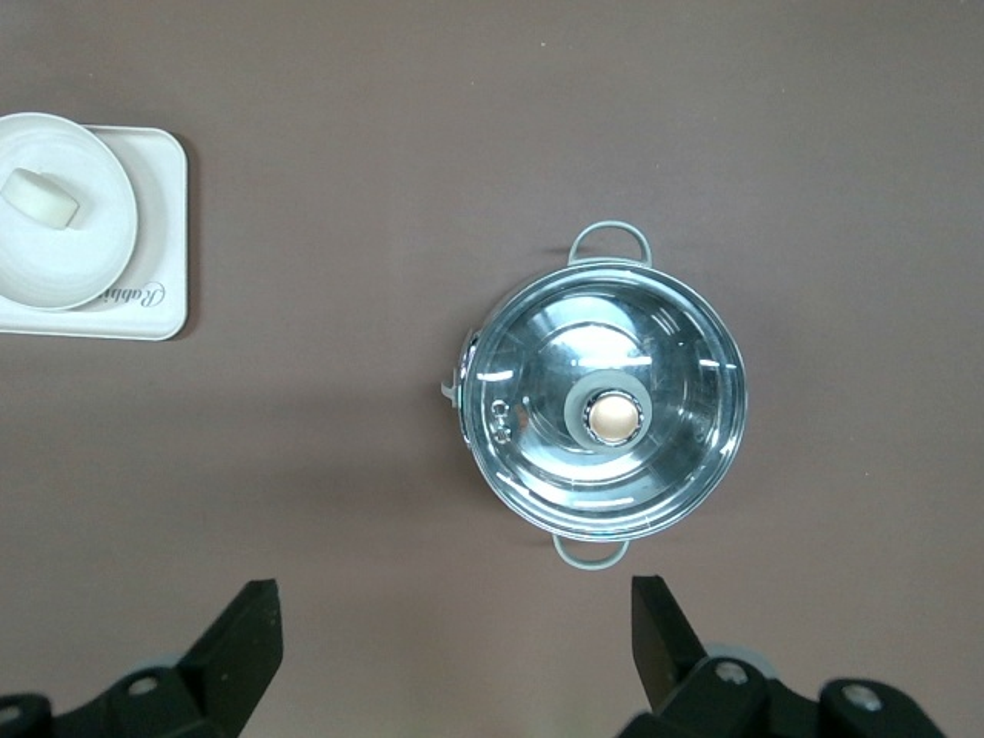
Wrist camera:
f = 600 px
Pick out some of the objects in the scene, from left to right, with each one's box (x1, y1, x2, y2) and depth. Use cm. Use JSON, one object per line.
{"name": "white plate", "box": [0, 114, 137, 311], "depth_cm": 63.2}
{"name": "white tray", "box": [0, 126, 188, 341], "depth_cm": 63.3}
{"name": "silver cooking pot", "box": [443, 221, 747, 569], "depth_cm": 46.0}

